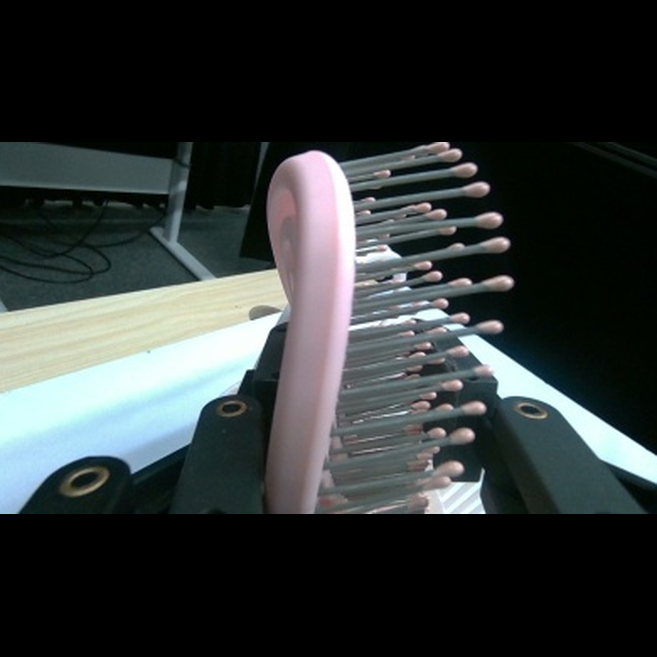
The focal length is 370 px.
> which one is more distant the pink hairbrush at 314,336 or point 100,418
Point 100,418
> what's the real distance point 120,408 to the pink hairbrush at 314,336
8.6 inches
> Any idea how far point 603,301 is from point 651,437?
17.1 inches
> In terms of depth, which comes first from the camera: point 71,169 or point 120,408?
Point 120,408
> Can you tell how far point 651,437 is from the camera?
42.4 inches
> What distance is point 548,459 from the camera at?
2.4 inches
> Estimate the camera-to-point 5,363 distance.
9.6 inches
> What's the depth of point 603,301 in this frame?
40.9 inches
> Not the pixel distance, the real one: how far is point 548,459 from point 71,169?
66.6 inches
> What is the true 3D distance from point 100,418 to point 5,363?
3.6 inches
